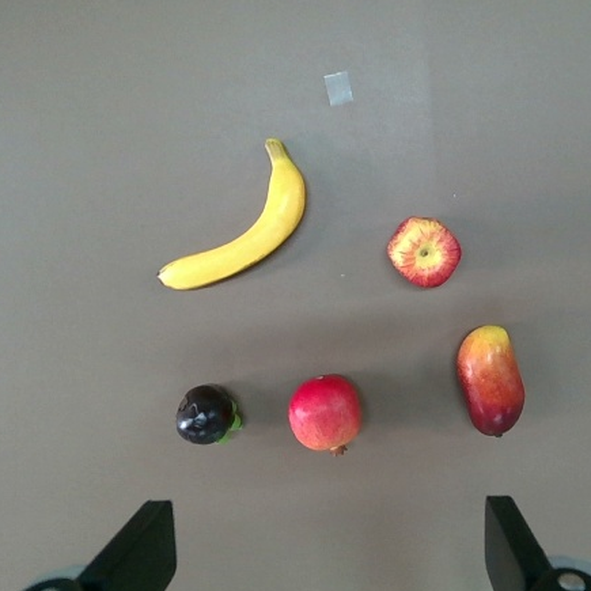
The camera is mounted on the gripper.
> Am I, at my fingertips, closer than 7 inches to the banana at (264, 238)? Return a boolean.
False
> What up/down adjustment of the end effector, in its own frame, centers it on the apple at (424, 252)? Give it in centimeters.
The gripper's vertical error to the apple at (424, 252), expressed in its own frame, is 8.8 centimeters up.
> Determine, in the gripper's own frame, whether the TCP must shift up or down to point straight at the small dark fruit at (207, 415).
To aim directly at the small dark fruit at (207, 415), the end effector must shift, in its own frame, down.
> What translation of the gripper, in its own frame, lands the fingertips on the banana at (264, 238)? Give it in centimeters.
In the end effector's own frame, reaching the banana at (264, 238) takes a move of 9.4 centimeters to the left, 10.2 centimeters up and 37.7 centimeters forward.
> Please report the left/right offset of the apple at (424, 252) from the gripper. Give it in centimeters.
Best guess: 6.5 centimeters to the right.
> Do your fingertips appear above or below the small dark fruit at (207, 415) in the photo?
The fingertips appear below the small dark fruit at (207, 415) in the photo.
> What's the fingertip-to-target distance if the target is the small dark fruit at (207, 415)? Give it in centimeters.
42.1 centimeters from the fingertips.
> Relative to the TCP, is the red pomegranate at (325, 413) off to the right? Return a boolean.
False
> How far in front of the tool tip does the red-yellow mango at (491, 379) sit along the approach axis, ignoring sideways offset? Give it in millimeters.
379 millimeters or so.
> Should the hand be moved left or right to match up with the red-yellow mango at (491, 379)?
I'm going with right.
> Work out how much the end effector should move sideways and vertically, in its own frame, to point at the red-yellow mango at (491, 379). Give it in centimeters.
Move 13.8 centimeters to the right and 4.3 centimeters down.
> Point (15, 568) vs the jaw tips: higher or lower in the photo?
Point (15, 568) is lower in the photo.
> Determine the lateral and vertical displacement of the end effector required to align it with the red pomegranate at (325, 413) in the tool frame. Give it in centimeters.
In the end effector's frame, pointing the fingers straight at the red pomegranate at (325, 413) calls for a shift of 3.3 centimeters to the left and 7.7 centimeters down.
